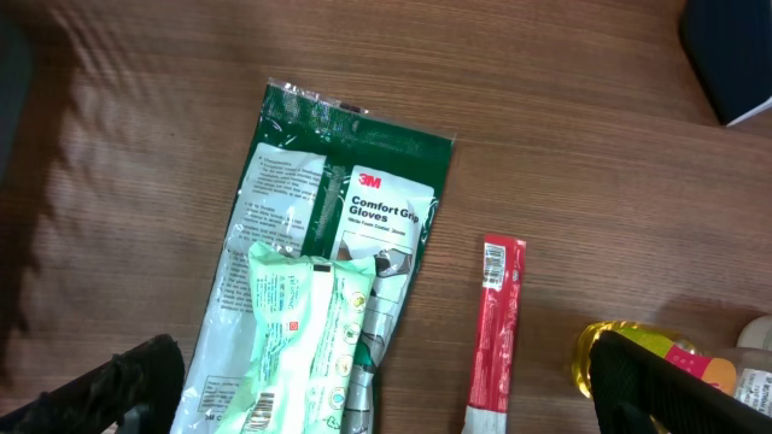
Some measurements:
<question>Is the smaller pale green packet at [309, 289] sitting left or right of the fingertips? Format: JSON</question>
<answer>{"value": "left"}</answer>
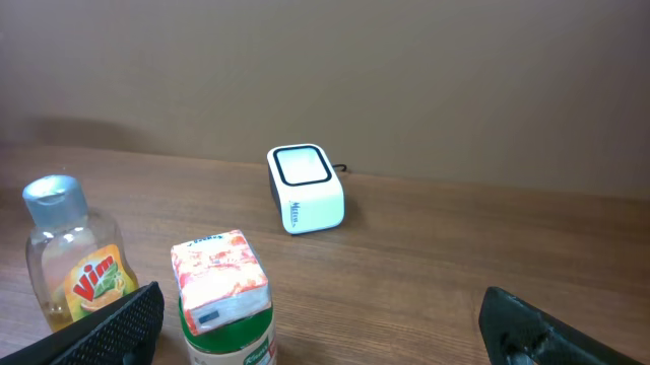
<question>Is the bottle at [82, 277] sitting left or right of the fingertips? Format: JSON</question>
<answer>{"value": "left"}</answer>
